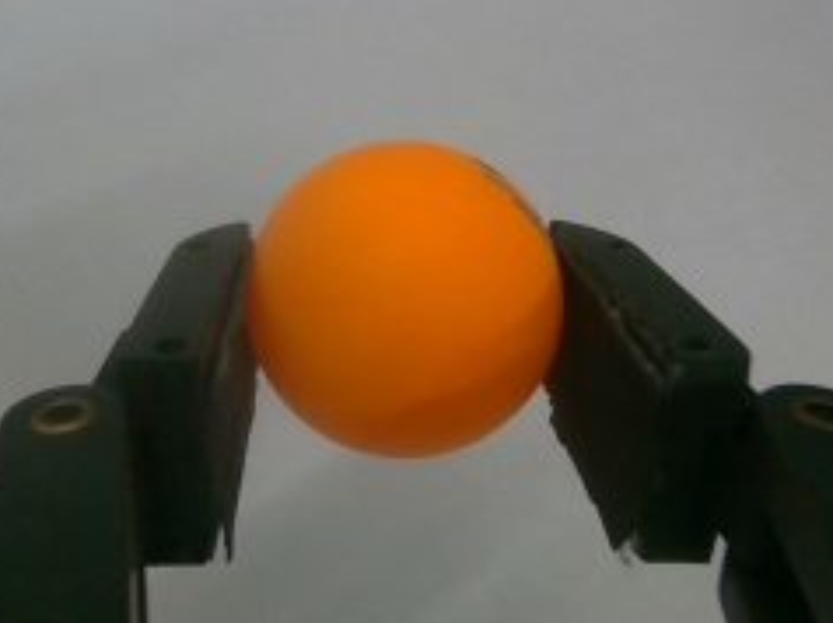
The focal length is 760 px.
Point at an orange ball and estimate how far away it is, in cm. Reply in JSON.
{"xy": [404, 288], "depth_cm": 7.2}
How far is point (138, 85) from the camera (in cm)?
23.6
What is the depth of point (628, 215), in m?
0.25
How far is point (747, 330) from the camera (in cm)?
23.6
